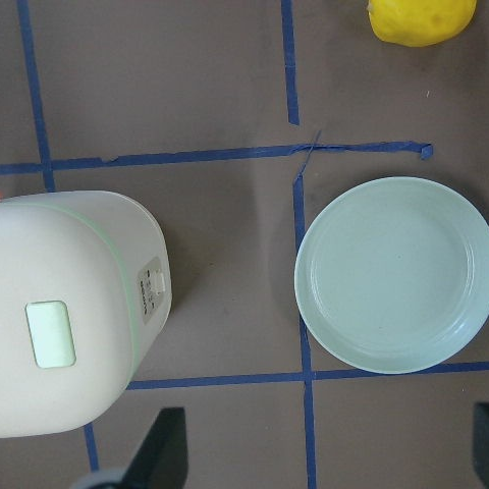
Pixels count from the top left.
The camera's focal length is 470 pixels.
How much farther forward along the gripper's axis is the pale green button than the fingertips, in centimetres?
14.0

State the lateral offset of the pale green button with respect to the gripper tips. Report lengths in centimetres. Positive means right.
-16.7

